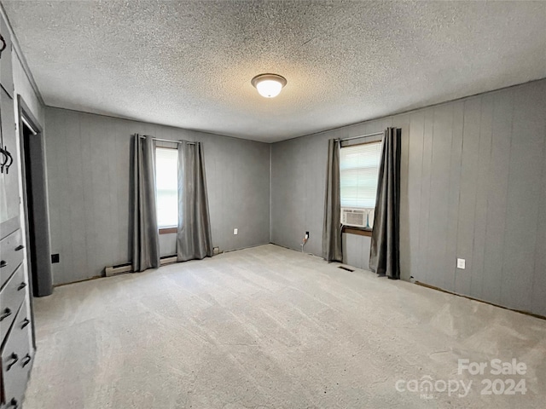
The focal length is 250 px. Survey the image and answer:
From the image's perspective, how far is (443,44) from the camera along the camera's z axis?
1.76 metres

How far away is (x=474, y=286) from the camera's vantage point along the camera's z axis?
2.82 m

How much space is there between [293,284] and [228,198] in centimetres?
233

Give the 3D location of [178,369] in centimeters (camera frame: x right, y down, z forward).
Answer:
(-67, 117, 174)

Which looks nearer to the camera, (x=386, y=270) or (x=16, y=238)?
(x=16, y=238)

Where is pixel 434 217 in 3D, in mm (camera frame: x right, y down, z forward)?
(2058, 168, 3121)

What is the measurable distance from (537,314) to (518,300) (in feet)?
0.56

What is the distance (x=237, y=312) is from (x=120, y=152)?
289 cm

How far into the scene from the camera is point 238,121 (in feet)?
12.4

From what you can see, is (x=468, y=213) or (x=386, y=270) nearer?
(x=468, y=213)

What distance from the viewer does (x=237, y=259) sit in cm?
441

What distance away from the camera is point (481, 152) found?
2.72 meters

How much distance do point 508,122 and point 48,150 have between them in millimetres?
5336

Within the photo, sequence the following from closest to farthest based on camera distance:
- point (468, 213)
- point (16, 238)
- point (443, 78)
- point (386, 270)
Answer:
point (16, 238)
point (443, 78)
point (468, 213)
point (386, 270)

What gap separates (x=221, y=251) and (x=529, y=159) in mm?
4506

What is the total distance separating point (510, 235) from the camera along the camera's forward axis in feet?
8.39

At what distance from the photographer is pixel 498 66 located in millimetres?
2084

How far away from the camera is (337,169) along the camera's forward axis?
4.18m

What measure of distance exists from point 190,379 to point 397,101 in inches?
134

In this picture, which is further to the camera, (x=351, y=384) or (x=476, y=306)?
(x=476, y=306)

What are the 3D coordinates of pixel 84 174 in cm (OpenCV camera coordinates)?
(-259, -42, 338)

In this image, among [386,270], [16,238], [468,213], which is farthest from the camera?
[386,270]

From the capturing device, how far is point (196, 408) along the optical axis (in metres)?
1.43
